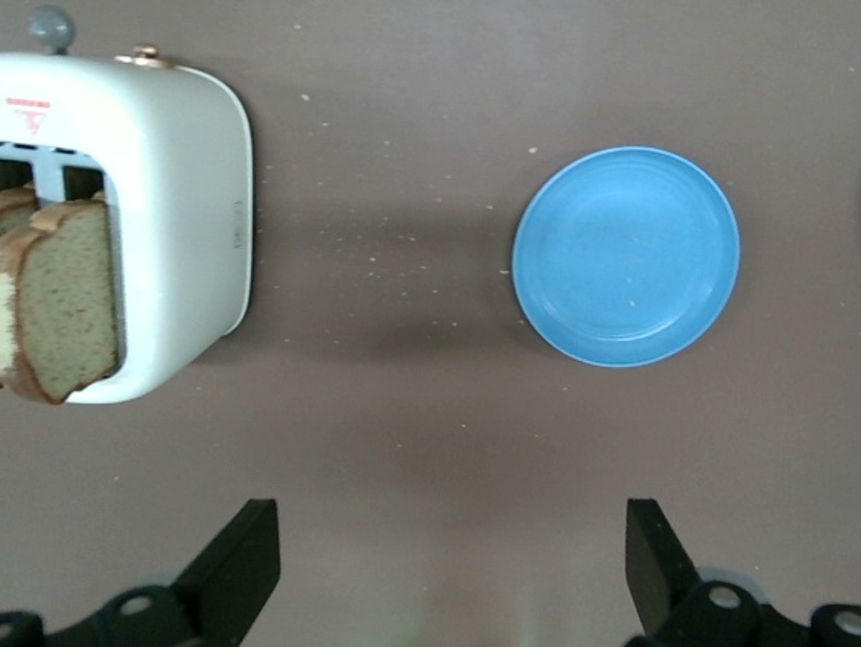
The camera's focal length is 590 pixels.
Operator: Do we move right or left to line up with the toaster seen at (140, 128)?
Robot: Left
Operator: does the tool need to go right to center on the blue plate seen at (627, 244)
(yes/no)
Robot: Yes
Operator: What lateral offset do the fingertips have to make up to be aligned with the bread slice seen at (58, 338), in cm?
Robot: Left 23.4 cm
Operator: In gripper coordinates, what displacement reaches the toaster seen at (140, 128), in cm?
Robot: Left 19.9 cm, up 14.0 cm, forward 19.6 cm
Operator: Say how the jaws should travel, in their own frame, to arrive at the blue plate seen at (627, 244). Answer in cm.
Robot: Right 13.2 cm, up 6.9 cm, forward 37.5 cm
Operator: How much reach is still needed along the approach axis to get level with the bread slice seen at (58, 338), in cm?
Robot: ~16.7 cm
